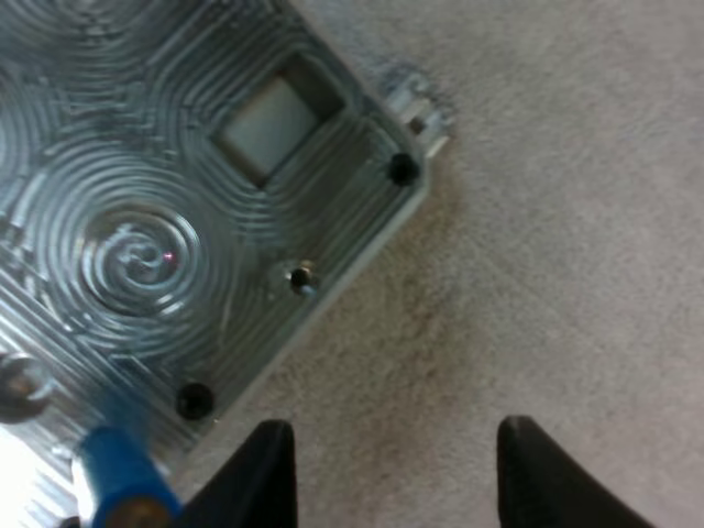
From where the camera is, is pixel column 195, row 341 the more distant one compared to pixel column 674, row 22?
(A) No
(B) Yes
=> A
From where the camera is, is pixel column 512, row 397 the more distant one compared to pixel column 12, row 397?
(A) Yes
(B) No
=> A
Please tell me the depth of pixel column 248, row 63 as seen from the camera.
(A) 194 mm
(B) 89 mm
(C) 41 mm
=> A
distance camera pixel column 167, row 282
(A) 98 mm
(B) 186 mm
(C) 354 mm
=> B
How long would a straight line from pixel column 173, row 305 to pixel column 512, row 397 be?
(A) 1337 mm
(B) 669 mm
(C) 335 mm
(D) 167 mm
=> D
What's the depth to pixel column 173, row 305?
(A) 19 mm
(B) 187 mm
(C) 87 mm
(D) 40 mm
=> B
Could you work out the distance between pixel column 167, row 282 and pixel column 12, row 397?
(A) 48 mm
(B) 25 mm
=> A
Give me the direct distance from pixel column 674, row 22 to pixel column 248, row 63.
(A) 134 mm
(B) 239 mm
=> B
